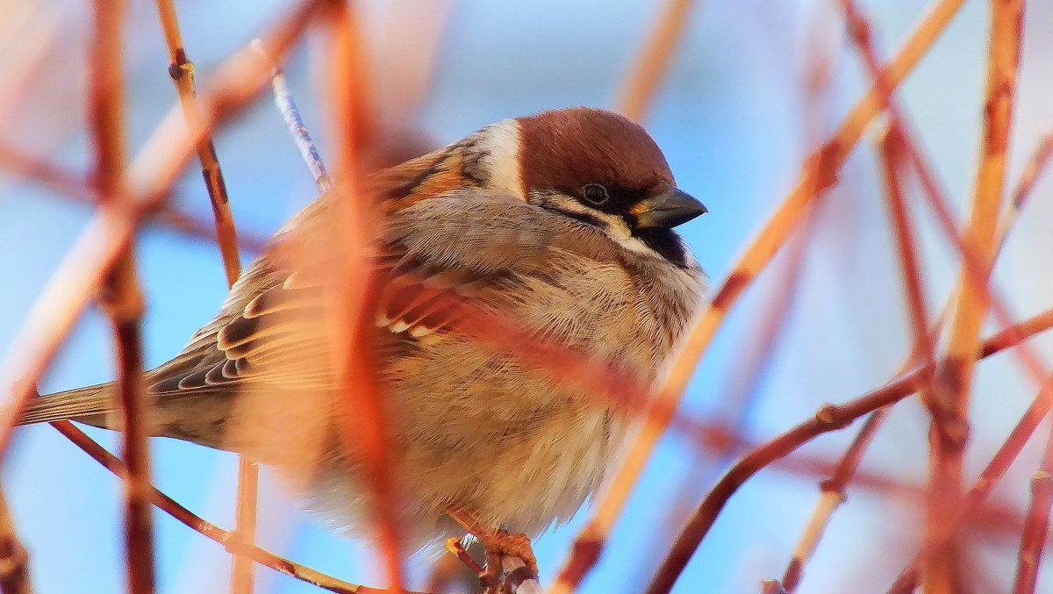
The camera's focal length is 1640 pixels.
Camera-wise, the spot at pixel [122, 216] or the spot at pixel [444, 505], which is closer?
the spot at pixel [122, 216]
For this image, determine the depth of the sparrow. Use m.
0.28 meters
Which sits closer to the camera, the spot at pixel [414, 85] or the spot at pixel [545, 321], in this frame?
the spot at pixel [414, 85]
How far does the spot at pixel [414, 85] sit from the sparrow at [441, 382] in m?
0.11 meters
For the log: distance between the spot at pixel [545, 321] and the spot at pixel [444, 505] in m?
0.04 meters
